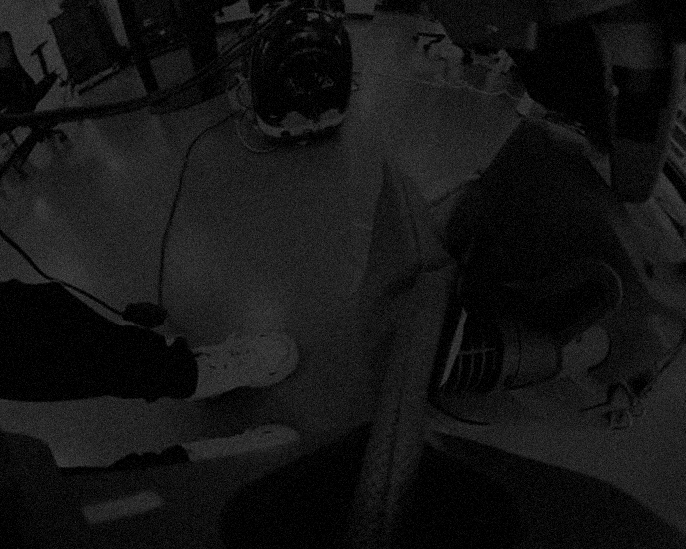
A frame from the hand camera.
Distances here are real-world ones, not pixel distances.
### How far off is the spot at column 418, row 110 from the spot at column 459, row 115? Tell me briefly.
Around 8.4 in, point to point.

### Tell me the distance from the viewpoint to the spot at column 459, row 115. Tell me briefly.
Roughly 39.3 in from the viewpoint.

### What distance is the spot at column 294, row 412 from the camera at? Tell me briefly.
16.4 in.

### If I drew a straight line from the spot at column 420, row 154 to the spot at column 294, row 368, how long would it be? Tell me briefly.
Straight line: 30.9 in.

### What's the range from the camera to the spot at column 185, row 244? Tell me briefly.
Depth: 23.8 in.

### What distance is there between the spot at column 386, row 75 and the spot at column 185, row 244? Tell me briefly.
52.4 in or so.

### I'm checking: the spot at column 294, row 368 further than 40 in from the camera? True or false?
false

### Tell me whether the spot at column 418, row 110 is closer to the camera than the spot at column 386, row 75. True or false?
true

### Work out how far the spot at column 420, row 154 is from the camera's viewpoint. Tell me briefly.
Depth: 31.6 in.

